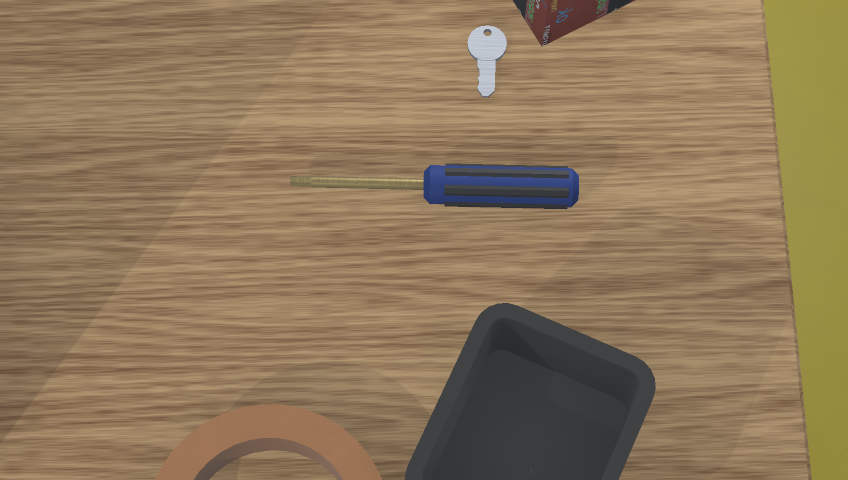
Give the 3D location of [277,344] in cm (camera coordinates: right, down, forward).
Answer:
(-6.8, 4.8, 81.3)

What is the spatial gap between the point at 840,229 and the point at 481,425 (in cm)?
89.1

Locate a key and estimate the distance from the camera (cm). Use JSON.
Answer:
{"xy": [487, 55], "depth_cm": 86.1}

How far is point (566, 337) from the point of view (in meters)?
0.76

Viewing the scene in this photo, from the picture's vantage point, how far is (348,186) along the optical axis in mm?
828

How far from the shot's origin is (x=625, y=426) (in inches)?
29.39

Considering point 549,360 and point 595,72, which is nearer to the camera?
point 549,360

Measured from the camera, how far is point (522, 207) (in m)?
0.83

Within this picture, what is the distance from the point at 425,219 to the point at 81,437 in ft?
0.62

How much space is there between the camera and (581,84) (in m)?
0.86

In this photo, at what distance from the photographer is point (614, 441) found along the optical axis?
794 millimetres

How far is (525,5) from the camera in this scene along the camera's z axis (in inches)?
33.73

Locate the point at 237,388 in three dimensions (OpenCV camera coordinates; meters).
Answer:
(-0.086, 0.068, 0.806)

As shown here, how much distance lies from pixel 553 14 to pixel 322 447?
23.4 centimetres

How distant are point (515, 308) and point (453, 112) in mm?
130

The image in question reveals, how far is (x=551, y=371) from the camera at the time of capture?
80.5 cm

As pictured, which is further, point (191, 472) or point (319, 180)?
point (319, 180)
